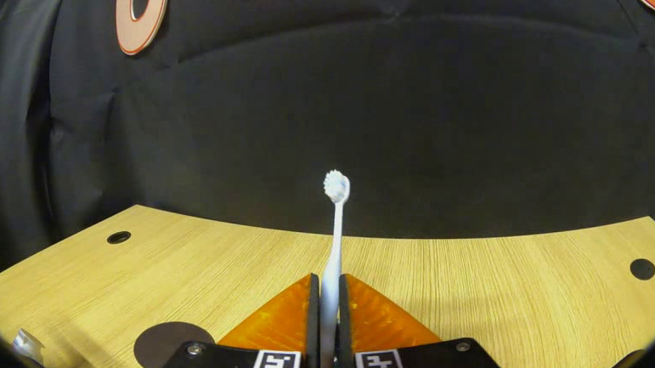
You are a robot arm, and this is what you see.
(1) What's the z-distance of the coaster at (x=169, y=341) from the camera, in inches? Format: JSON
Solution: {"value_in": 8.0}
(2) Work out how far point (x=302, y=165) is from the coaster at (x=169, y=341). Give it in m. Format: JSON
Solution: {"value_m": 0.296}
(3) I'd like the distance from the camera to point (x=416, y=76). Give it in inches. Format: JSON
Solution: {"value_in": 9.5}
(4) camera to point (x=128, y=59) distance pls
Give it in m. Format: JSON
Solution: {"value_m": 0.373}
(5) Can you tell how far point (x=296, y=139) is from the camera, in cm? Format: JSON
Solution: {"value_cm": 33.2}
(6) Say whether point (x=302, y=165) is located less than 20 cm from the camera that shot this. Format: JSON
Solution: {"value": false}
